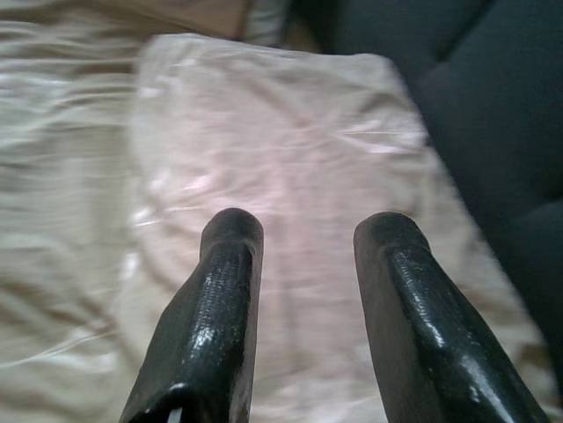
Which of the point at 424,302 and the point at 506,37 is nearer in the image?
the point at 424,302

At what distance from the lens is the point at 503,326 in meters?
0.335

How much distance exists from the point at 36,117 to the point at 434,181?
495mm

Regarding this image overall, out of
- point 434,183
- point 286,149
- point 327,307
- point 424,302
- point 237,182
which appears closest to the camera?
point 424,302

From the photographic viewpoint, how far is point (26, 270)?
322 millimetres

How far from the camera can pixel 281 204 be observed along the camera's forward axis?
335 millimetres

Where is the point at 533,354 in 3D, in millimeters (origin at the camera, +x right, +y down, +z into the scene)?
(236, 136, 332)

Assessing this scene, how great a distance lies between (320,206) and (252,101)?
0.156 metres

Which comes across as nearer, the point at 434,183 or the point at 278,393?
the point at 278,393

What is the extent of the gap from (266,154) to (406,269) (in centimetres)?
31.0

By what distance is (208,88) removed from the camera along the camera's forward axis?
15.99 inches

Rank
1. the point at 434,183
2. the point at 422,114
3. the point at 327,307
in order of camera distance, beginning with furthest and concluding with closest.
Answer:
1. the point at 422,114
2. the point at 434,183
3. the point at 327,307

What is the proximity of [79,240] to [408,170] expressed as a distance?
1.231 feet

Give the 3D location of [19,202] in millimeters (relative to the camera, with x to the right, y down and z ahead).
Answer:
(-274, -10, 359)

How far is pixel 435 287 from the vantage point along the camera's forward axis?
0.212ft

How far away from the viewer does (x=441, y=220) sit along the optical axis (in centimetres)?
39.6

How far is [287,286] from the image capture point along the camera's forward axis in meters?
0.290

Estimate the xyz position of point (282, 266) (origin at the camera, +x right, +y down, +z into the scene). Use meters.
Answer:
(-0.002, 0.046, 0.298)

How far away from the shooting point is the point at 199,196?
1.045 ft

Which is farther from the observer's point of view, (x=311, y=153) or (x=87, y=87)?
(x=87, y=87)

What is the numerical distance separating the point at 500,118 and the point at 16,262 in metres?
0.558

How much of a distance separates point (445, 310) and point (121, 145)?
1.522 ft

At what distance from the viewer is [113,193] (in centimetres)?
40.7
